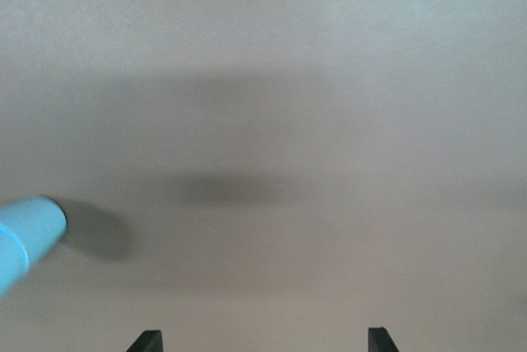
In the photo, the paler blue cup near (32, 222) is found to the left of the gripper.
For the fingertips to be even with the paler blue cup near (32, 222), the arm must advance 9.3 in.
